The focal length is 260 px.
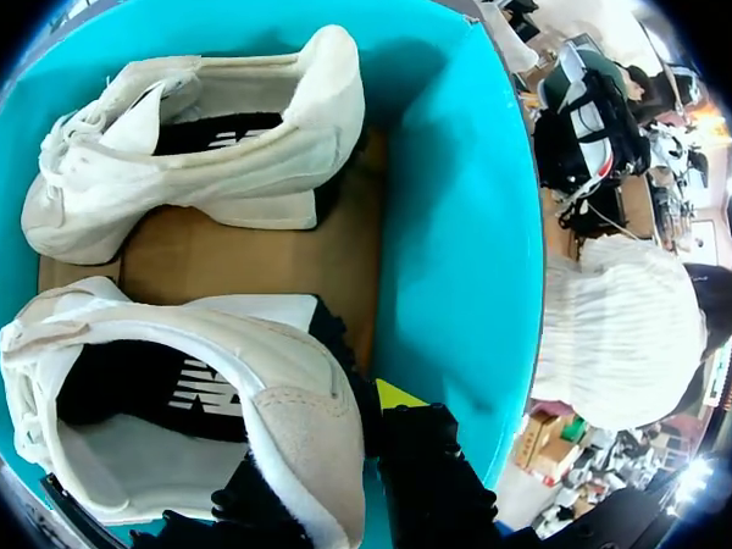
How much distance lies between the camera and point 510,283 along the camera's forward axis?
8.0 cm

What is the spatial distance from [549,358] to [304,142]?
592 millimetres

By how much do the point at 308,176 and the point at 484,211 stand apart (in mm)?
85

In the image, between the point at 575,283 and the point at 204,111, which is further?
the point at 575,283

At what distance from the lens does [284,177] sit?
0.370ft

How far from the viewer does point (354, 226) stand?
19.4 centimetres

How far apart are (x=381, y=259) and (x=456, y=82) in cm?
13.7

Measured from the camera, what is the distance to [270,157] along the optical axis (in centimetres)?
9.3

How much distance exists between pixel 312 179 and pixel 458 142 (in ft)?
0.254

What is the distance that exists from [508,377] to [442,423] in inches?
1.09

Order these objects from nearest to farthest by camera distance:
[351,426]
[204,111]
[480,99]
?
1. [351,426]
2. [480,99]
3. [204,111]

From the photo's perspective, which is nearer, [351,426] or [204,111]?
[351,426]

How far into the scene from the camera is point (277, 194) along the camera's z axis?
0.134m

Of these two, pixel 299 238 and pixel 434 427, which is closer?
pixel 434 427

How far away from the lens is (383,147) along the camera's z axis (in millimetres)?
205

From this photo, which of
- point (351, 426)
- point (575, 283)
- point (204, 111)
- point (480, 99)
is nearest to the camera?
point (351, 426)

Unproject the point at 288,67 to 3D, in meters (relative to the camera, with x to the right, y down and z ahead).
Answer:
(-0.038, -0.107, 0.096)

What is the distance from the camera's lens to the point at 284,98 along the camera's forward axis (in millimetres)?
122

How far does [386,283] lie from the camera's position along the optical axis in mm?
184

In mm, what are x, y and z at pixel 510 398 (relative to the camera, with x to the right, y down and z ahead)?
(50, 42, 71)

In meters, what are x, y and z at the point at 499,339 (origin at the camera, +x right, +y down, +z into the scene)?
(0.048, 0.023, 0.081)

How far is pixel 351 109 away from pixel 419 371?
0.131 metres

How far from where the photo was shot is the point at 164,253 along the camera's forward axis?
0.484 ft
